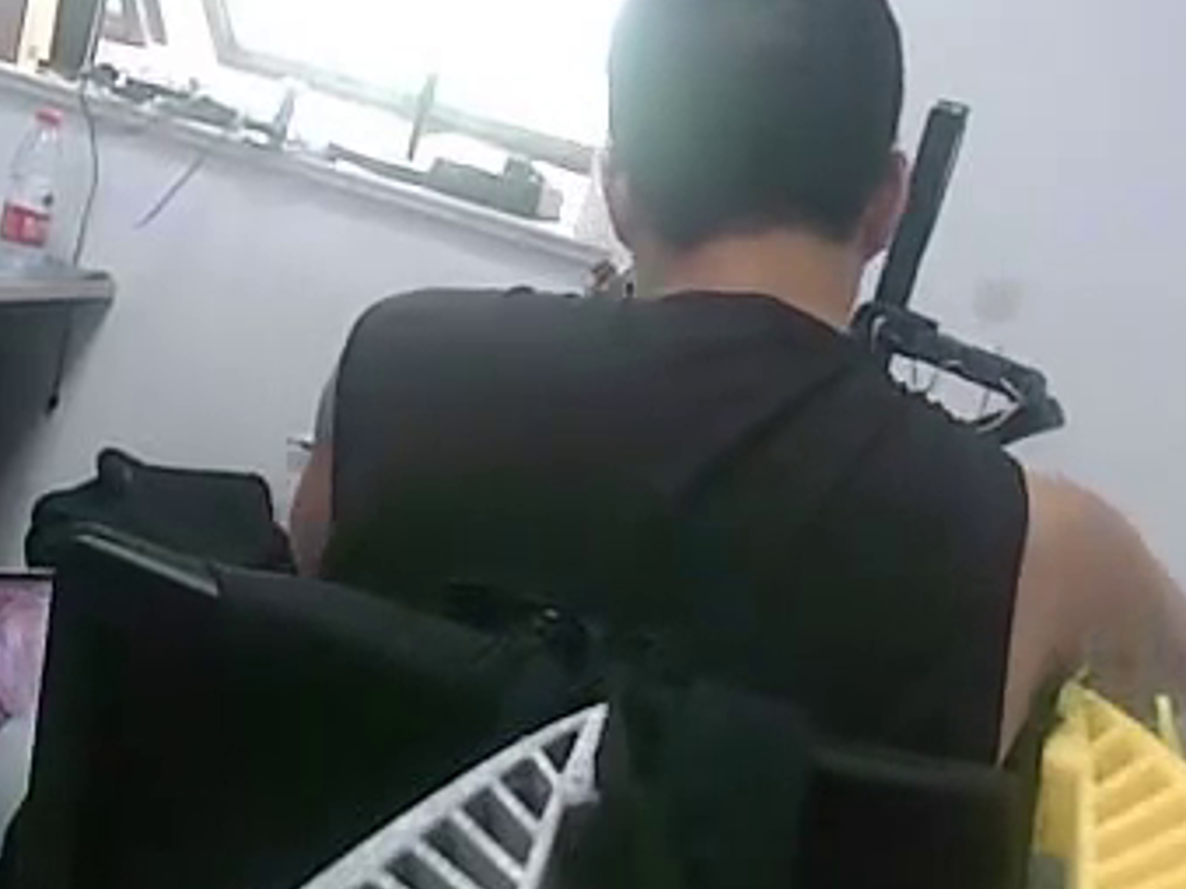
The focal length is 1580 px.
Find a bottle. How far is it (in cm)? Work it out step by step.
Position in the image: (29, 211)
Endpoints: (21, 242), (50, 108)
Size in the image = √((50 - 21)² + (242 - 108)²) = 137 px
True size ≈ 22.6 cm
Depth = focal length × true size / size in the image = 1580 × 22.6 / 137 = 260.6 cm
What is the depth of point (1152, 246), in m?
2.259
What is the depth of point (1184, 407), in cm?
225.4
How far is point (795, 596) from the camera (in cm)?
74.6
